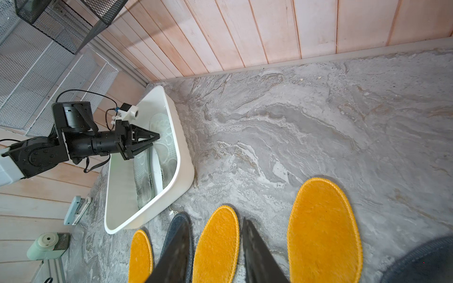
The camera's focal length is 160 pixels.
Prompt: Tell me the gap between the fingertips and the white storage box near column 118, row 197. (in cm) Digits only.
Response: 42.5

